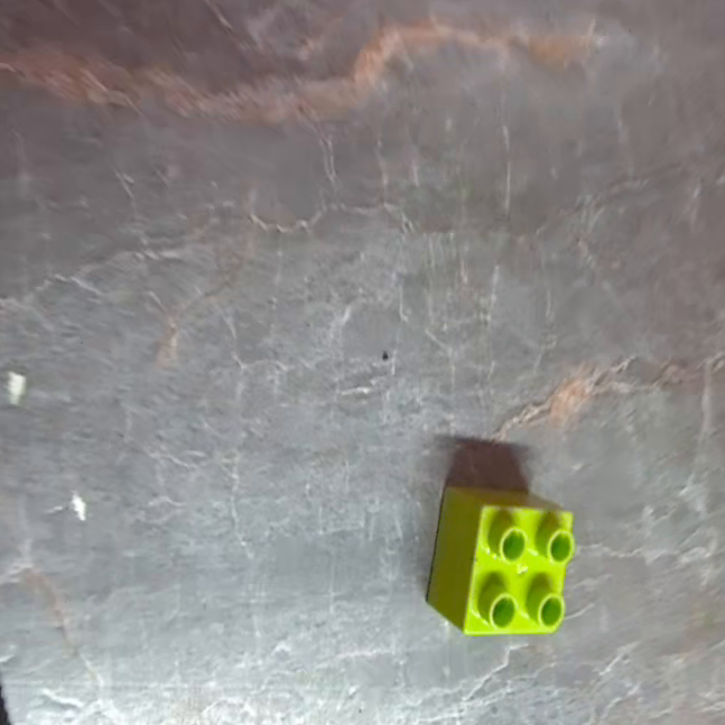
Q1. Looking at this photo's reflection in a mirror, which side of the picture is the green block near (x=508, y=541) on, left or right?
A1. left

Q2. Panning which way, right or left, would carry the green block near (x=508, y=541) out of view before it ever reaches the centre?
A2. left

